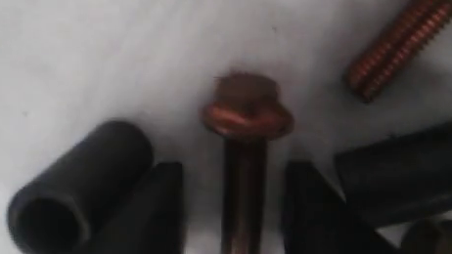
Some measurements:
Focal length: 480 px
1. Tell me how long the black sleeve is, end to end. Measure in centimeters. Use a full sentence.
The maximum extent of the black sleeve is roughly 3.5 centimetres.
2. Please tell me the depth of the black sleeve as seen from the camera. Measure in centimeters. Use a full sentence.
The distance between the lens and the black sleeve is 8.8 centimetres.
